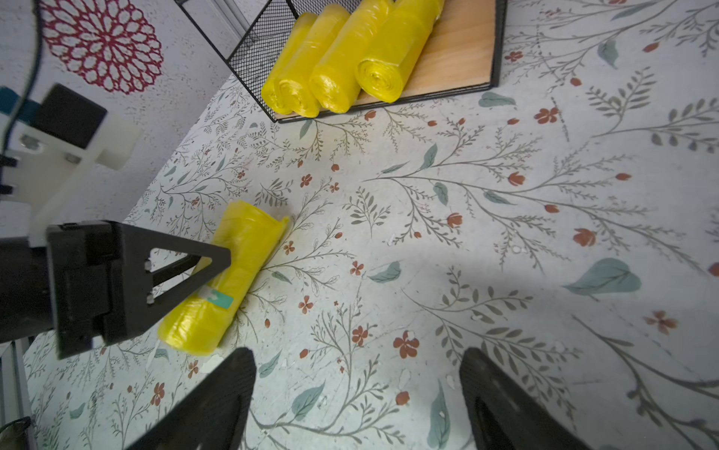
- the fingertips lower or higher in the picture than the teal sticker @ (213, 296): lower
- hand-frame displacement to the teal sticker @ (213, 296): left: 12.6 cm; down: 6.4 cm; forward: 10.4 cm
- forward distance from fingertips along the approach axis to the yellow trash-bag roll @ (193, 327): 8.8 cm
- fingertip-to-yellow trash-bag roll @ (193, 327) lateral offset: left: 13.9 cm
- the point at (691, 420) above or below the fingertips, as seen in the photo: below
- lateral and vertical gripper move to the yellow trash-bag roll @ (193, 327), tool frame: left: 13.9 cm; down: 8.2 cm
